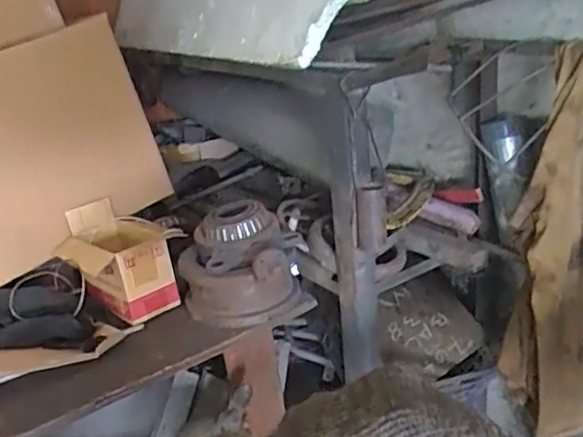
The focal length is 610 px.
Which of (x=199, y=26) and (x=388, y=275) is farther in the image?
(x=199, y=26)

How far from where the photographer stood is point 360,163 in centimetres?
105.9

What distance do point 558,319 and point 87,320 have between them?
83.8 centimetres

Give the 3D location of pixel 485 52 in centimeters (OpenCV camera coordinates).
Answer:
(35.0, -29.9, 111.3)

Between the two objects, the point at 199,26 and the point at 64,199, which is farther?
the point at 64,199

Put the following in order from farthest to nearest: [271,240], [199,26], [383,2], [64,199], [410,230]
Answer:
1. [64,199]
2. [199,26]
3. [410,230]
4. [271,240]
5. [383,2]

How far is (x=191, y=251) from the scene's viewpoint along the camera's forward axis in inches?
47.90

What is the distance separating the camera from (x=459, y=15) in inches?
46.36

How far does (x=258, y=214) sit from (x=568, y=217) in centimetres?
53.3

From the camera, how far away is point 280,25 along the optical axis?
114.0cm

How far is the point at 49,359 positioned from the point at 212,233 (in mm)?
358

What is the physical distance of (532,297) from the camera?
1067mm

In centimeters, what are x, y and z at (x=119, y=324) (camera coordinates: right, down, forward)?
(-32.4, 20.1, 114.9)

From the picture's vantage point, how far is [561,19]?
3.625 feet

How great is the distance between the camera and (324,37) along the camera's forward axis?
1.04 meters

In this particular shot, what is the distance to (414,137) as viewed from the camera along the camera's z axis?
1.52 metres

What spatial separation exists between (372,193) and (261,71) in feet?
1.07

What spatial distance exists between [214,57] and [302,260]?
47.5 cm

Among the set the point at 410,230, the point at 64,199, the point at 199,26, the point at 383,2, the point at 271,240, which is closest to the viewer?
the point at 383,2

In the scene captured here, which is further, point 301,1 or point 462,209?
point 462,209

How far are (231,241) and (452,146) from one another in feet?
2.01

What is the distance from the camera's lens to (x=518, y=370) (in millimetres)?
1189

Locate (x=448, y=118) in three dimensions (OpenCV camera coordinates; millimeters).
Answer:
(366, -233, 1440)
